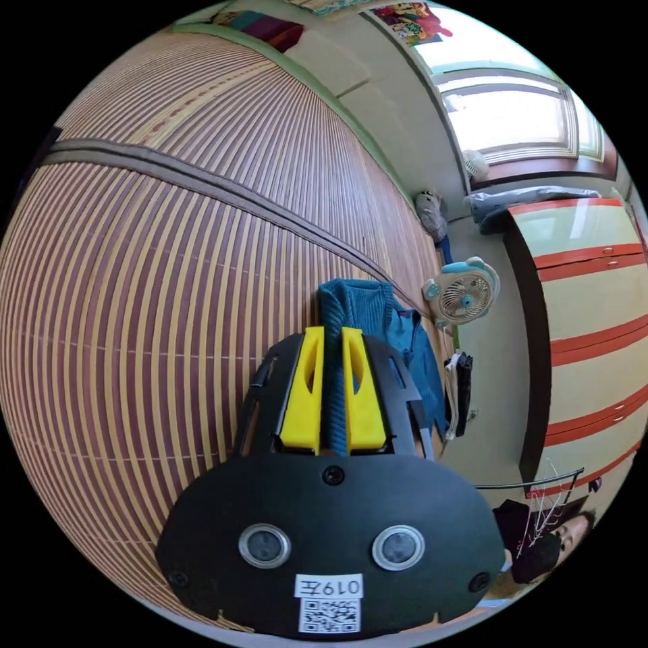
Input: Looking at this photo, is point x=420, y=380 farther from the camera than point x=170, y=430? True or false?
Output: true
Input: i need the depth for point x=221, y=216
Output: 14.9 cm
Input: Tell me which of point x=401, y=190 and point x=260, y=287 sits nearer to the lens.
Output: point x=260, y=287
